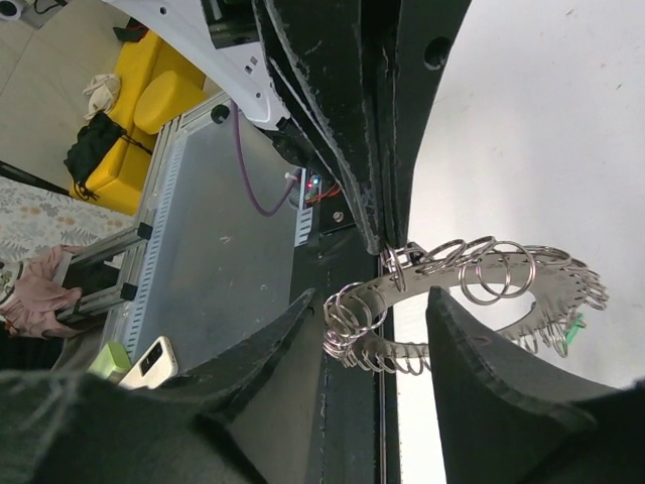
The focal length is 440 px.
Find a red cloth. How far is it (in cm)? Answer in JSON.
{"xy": [40, 296], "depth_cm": 85.3}
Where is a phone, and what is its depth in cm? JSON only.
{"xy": [153, 368], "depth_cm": 63.3}
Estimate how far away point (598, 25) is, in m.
0.483
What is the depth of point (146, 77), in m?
2.406
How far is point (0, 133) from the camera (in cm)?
211.0
